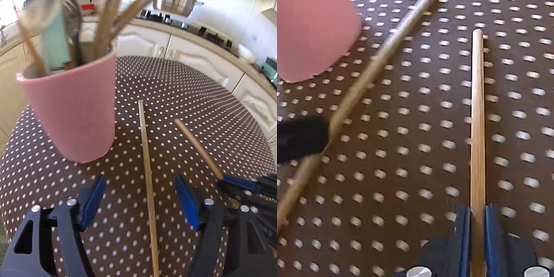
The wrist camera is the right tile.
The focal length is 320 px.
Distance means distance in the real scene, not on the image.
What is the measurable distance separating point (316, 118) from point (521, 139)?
94mm

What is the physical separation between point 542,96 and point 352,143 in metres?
0.104

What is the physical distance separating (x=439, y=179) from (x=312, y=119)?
0.063m

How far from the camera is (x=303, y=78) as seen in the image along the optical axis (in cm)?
22.1

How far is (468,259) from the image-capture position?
0.087 metres

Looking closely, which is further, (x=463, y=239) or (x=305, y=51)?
(x=305, y=51)

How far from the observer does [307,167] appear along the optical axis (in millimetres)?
170

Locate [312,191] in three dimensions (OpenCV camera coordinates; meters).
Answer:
(-0.058, 0.029, 0.166)

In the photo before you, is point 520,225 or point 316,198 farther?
point 316,198

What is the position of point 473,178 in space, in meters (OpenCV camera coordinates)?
(0.024, 0.017, 0.131)

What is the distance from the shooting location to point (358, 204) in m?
0.152

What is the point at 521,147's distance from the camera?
13.8 cm

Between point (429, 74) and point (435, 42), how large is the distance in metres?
0.027

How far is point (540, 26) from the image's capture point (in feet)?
0.565

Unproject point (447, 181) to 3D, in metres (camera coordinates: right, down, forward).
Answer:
(0.015, 0.020, 0.142)

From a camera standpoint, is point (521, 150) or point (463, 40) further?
point (463, 40)

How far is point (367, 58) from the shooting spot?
206 millimetres

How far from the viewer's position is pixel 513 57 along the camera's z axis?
166mm

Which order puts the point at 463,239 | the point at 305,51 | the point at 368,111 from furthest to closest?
the point at 305,51
the point at 368,111
the point at 463,239

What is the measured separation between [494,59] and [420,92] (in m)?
0.046

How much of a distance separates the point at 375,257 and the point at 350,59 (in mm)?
135

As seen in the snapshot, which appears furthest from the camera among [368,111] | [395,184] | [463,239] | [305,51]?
[305,51]

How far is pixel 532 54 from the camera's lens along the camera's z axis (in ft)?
0.534
